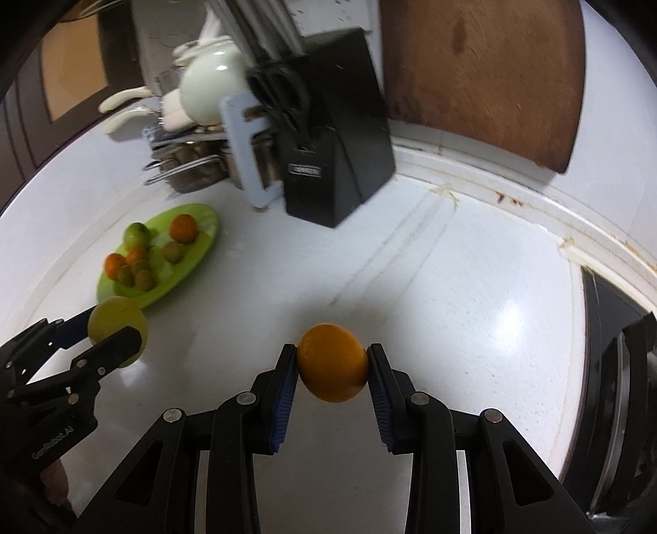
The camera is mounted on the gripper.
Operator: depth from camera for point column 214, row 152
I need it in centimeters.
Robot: 39.6cm
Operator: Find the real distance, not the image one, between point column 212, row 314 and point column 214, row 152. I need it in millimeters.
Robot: 339mm
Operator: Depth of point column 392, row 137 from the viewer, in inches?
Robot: 14.0in
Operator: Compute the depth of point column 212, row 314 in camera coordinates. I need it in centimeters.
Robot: 23.0cm
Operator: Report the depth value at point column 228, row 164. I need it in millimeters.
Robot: 372mm
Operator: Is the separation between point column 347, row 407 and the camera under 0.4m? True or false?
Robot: true
